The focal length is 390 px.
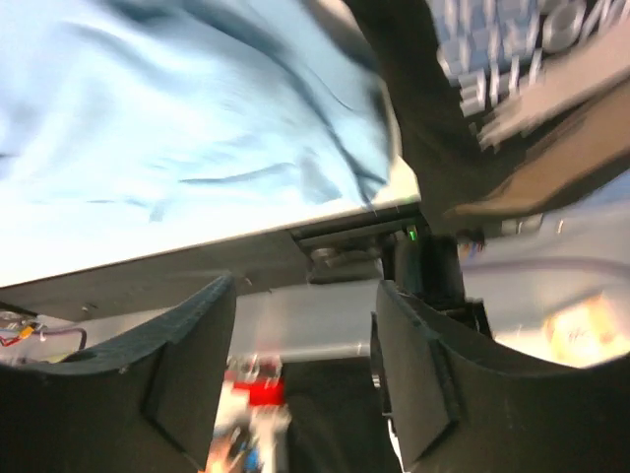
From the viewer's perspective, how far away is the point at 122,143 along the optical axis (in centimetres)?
22.9

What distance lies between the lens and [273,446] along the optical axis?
3.322 feet

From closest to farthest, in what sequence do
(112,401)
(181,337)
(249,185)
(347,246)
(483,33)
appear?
1. (112,401)
2. (181,337)
3. (483,33)
4. (249,185)
5. (347,246)

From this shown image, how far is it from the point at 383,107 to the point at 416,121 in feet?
0.121

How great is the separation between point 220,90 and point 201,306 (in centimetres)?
12.6

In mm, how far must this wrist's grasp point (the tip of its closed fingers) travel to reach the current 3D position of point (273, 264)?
248

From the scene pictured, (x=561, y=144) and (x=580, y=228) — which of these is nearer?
(x=561, y=144)

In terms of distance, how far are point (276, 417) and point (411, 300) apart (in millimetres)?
1040

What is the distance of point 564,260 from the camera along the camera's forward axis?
0.418 metres

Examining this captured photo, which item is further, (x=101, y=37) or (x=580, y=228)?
(x=580, y=228)

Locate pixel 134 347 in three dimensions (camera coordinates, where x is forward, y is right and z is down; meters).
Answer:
(0.078, -0.036, 0.023)

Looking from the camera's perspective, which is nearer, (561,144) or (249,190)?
(561,144)

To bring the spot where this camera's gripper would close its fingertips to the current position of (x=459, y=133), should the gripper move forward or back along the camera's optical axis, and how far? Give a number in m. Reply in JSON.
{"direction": "forward", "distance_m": 0.024}

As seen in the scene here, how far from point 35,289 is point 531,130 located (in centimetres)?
50.8

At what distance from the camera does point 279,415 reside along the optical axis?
3.388ft

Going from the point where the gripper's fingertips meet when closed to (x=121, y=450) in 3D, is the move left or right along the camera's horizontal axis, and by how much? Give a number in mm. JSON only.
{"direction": "left", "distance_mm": 30}

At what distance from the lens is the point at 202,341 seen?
111 mm

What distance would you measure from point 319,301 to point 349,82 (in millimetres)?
363

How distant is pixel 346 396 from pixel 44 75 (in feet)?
3.280

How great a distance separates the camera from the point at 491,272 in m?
0.437

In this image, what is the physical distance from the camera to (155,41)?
0.170 metres

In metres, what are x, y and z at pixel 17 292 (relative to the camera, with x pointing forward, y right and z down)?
(0.450, -0.347, 0.067)

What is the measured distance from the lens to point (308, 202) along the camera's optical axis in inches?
10.13

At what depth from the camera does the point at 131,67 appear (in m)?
0.182

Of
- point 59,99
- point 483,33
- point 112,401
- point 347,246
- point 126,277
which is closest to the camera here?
point 112,401

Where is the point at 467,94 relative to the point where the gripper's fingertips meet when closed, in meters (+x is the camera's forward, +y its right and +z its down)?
(0.010, 0.067, -0.077)

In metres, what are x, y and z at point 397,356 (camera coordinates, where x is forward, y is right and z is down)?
(0.123, 0.027, 0.039)
